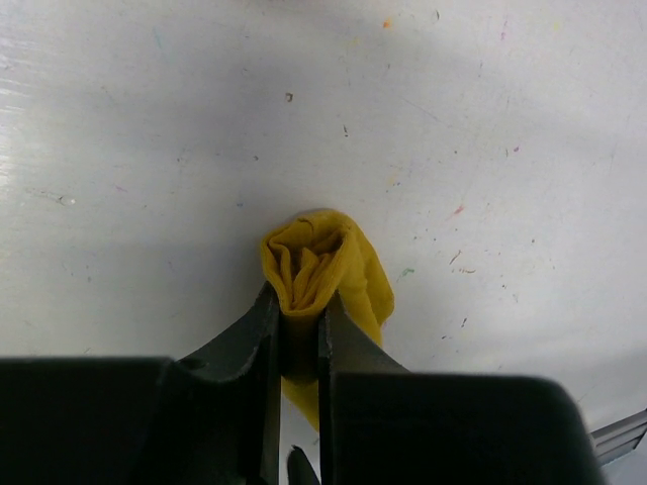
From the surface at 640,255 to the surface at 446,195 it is 23 cm.
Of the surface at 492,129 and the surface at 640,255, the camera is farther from the surface at 640,255.
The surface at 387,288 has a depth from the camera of 18 cm.
